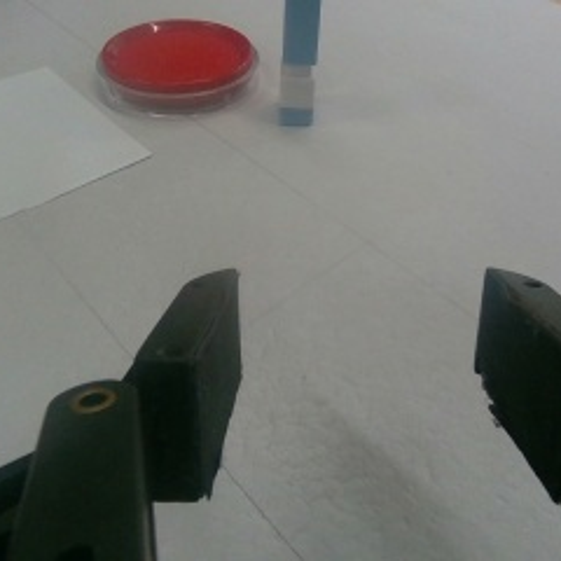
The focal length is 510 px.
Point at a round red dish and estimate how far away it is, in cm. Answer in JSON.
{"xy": [178, 64], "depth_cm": 25.3}
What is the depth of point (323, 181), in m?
0.216
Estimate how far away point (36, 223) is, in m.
0.190
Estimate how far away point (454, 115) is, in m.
0.258
